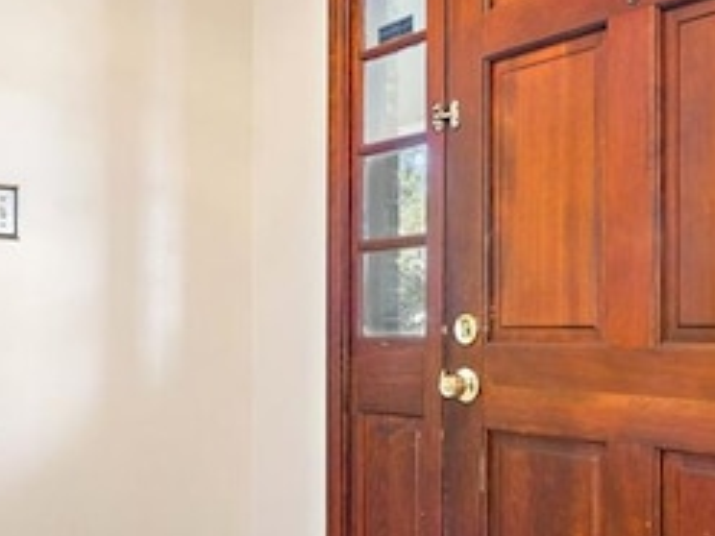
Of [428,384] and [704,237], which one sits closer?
[704,237]

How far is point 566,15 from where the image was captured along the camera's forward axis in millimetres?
1716

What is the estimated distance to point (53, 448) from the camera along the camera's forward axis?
214 cm

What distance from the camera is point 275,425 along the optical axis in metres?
2.45

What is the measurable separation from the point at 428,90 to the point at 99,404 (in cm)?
114

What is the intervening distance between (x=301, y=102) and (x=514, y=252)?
2.88 ft

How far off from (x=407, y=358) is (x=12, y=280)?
37.7 inches

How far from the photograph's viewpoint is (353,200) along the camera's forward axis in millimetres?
2232

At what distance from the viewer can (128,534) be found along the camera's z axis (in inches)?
88.8

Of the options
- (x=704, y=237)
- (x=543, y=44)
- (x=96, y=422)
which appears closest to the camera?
(x=704, y=237)

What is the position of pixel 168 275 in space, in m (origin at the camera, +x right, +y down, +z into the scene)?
(-0.51, 0.02, 2.38)

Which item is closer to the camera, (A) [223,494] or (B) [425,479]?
(B) [425,479]

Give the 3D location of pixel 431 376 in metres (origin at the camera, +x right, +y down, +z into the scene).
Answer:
(0.17, 0.25, 1.97)

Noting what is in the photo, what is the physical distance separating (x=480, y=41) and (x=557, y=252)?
20.0 inches

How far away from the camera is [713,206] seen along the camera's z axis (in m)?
1.47

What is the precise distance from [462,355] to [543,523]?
399mm

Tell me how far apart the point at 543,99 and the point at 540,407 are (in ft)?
2.05

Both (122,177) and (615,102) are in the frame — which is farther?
(122,177)

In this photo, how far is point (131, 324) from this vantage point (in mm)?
2304

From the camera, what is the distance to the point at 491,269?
184 cm

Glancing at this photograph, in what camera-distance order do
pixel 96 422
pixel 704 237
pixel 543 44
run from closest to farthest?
1. pixel 704 237
2. pixel 543 44
3. pixel 96 422

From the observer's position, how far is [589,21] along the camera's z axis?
5.49ft

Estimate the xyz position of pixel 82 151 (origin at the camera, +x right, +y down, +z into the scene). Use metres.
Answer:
(-0.69, -0.29, 2.24)
